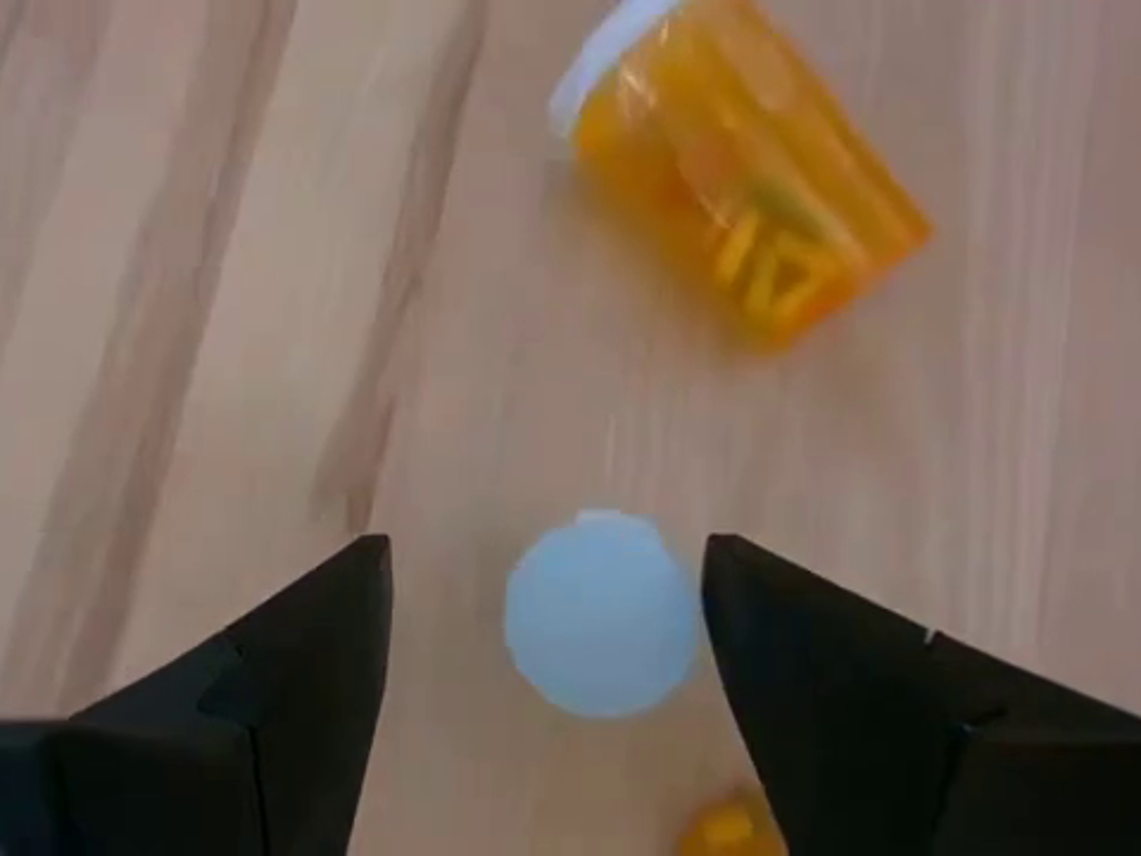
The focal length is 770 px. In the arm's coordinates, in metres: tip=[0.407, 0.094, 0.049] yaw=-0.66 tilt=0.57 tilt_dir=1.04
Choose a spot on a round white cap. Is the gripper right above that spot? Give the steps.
Round white cap: pixel (602, 614)
Where the gripper would land: (544, 562)
Gap right in the picture ≈ 0.008 m
Gap up in the picture ≈ -0.007 m
Picture right, in the arm's axes = (cos(yaw), sin(yaw)) = (cos(-0.66), sin(-0.66)) = (0.790, -0.613)
Picture up, in the arm's axes = (-sin(yaw), cos(yaw)) = (0.613, 0.790)
Move = gap right · picture right + gap up · picture up = 0.008 · (0.790, -0.613) + (-0.007) · (0.613, 0.790) = (0.002, -0.010) m
New position = tip + move = (0.407, 0.094) + (0.002, -0.010) = (0.409, 0.084) m
Distance to move = √(0.002² + (-0.010)²) = 0.010 m
Lined up (within 0.02 m)? 0.010 < 0.02, so yes
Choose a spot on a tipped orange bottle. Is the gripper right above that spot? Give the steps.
Tipped orange bottle: pixel (747, 158)
Where the gripper would land: (544, 562)
Gap right in the picture ≈ 0.039 m
Gap up in the picture ≈ 0.075 m
Picture right, in the arm's axes = (cos(yaw), sin(yaw)) = (cos(-0.66), sin(-0.66)) = (0.790, -0.613)
Picture up, in the arm's axes = (-sin(yaw), cos(yaw)) = (0.613, 0.790)
Move = gap right · picture right + gap up · picture up = 0.039 · (0.790, -0.613) + 0.075 · (0.613, 0.790) = (0.077, 0.035) m
New position = tip + move = (0.407, 0.094) + (0.077, 0.035) = (0.484, 0.129) m
Distance to move = √(0.077² + 0.035²) = 0.085 m
Lined up (within 0.02 m)? 0.085 ≥ 0.02, so no
